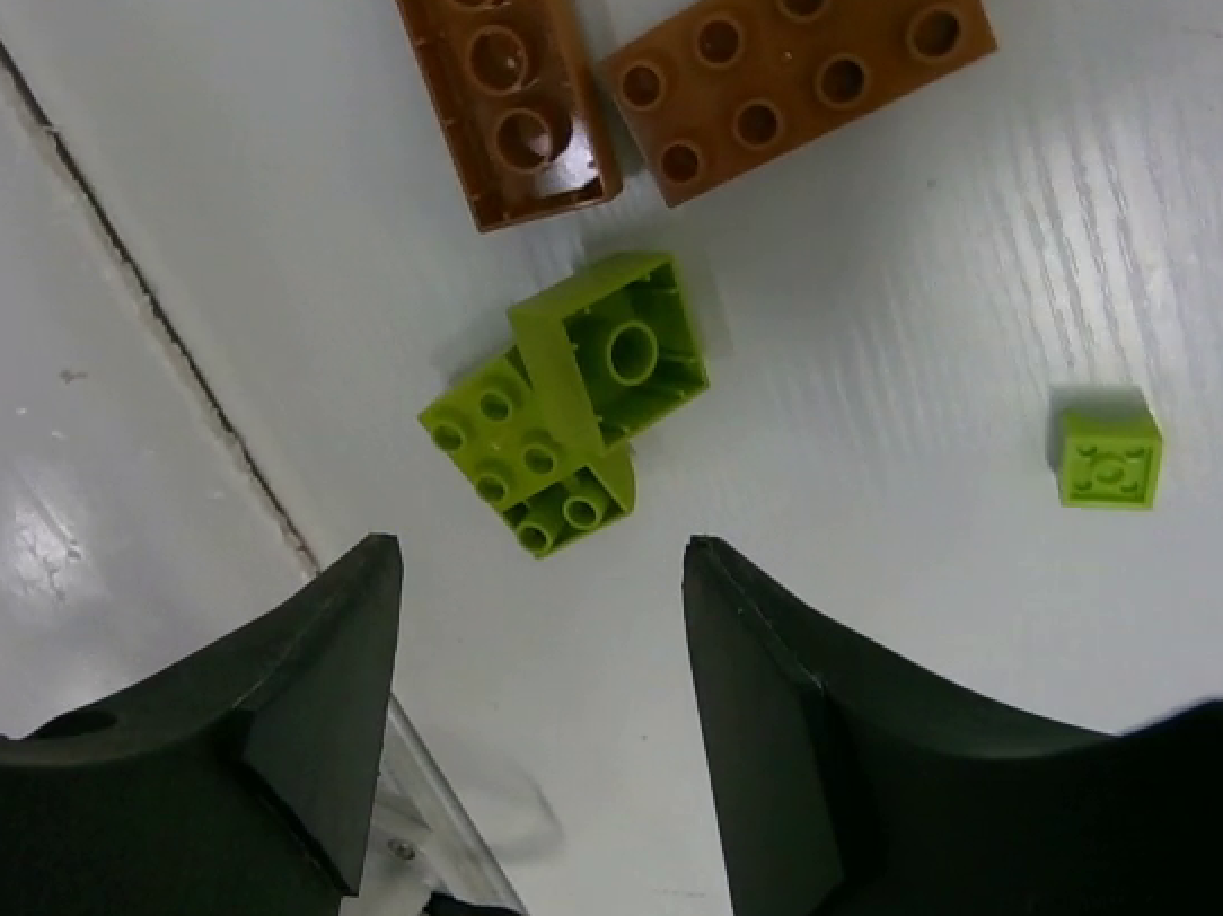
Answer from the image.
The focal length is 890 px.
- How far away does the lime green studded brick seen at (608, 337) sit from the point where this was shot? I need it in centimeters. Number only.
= 17.9
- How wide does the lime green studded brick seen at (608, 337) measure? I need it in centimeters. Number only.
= 3.5
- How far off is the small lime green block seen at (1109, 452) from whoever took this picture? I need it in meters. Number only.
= 0.171
